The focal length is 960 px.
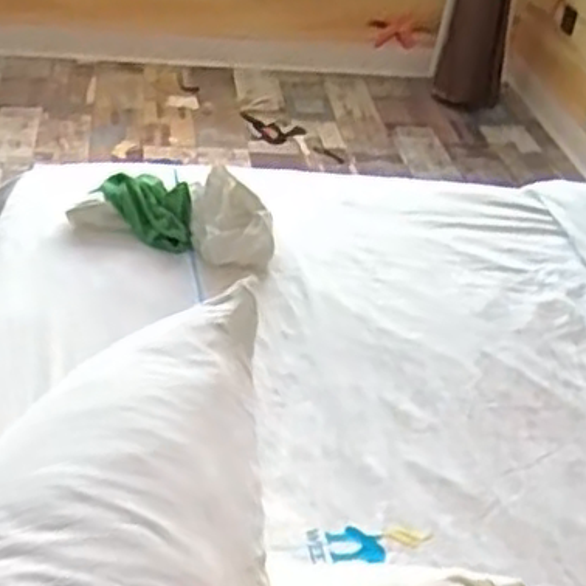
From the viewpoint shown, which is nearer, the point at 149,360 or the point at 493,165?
the point at 149,360

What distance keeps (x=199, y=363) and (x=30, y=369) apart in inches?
19.40

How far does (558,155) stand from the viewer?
8.952 feet

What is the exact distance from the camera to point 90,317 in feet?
4.39

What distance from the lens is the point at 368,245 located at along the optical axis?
154.3 cm

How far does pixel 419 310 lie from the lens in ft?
4.61

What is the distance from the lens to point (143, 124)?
2.75 metres

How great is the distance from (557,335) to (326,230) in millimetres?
390

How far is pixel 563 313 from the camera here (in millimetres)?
1428

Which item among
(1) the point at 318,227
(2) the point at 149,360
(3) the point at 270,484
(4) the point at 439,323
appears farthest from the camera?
(1) the point at 318,227

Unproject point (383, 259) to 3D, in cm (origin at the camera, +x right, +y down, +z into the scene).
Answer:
(14.3, -5.3, 152.7)

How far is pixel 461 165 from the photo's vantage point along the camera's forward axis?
2.76 m

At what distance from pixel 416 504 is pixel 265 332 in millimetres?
330

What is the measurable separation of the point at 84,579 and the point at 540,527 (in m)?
0.67

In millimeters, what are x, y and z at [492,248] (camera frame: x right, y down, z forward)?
(319, -72, 1564)

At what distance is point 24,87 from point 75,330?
5.586 ft

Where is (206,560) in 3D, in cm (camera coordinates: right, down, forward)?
(-5.3, 16.4, 60.0)

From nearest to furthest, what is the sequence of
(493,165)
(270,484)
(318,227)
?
1. (270,484)
2. (318,227)
3. (493,165)

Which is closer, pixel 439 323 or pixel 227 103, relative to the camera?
pixel 439 323

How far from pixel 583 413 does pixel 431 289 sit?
30.1cm

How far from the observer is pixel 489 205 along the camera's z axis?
1674 millimetres

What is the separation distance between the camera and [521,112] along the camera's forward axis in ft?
9.21
